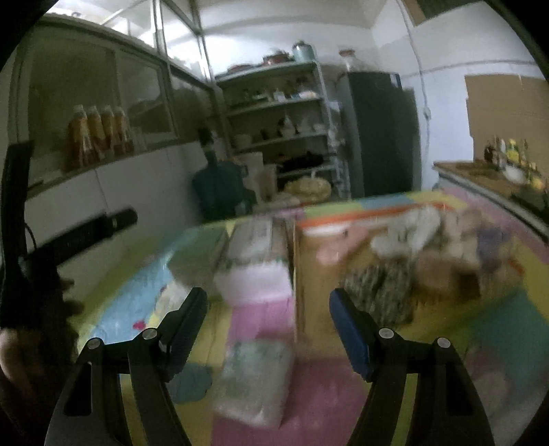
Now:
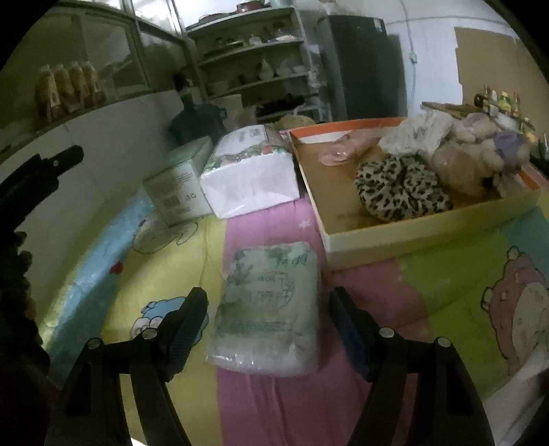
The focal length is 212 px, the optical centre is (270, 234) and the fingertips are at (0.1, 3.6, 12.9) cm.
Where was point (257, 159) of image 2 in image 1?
[259, 267]
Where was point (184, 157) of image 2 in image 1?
[203, 250]
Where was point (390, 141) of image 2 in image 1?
[379, 243]
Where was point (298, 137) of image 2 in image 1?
[301, 227]
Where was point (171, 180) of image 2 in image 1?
[191, 267]
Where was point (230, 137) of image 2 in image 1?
[241, 231]
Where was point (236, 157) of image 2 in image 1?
[243, 262]
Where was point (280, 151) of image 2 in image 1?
[279, 260]
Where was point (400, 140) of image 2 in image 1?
[388, 242]
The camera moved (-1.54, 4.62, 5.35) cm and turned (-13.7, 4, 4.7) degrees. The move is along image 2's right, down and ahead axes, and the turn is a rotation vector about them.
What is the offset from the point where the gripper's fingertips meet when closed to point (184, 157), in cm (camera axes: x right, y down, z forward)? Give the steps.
Same point in image 1: (203, 250)
Lens distortion: too large to triangulate
Depth by eye ≈ 19.0 cm
Right of the camera ≈ -8.6 cm
Down from the camera ≈ -7.7 cm
Offset = (right, down, depth) - fingertips = (-8.6, -7.7, 19.0) - (0.1, 3.6, 12.9) = (-8.7, -11.3, 6.1) cm
Is that point where the fingertips would close? no
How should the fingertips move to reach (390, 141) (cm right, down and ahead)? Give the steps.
Same point in image 1: (379, 243)
Lens distortion: too large to triangulate
Depth by eye ≈ 19.4 cm
Right of the camera ≈ 13.6 cm
Down from the camera ≈ -10.5 cm
Offset = (right, down, depth) - fingertips = (13.6, -10.5, 19.4) - (0.1, 3.6, 12.9) = (13.5, -14.1, 6.5) cm
Is that point where the fingertips would close? no
